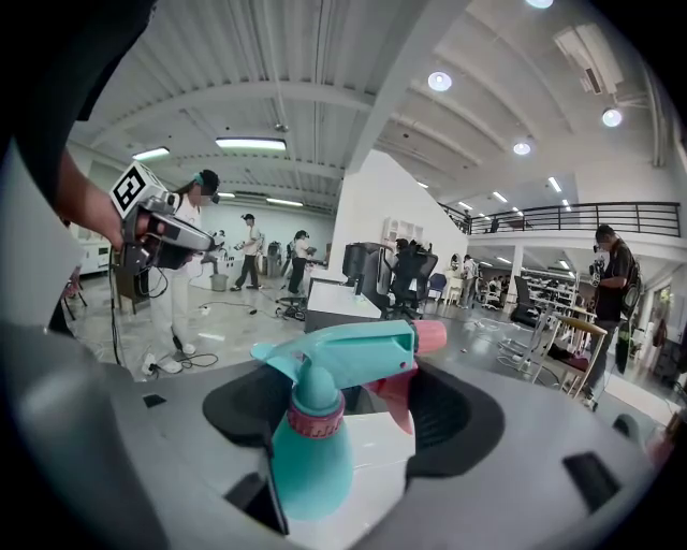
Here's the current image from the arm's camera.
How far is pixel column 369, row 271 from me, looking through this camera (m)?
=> 2.63
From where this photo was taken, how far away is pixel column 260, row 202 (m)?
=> 4.89
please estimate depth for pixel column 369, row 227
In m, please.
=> 3.62
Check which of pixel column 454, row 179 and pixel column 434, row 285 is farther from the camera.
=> pixel column 454, row 179
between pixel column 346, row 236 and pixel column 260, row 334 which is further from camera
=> pixel column 346, row 236
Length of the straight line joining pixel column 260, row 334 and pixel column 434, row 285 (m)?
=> 3.94
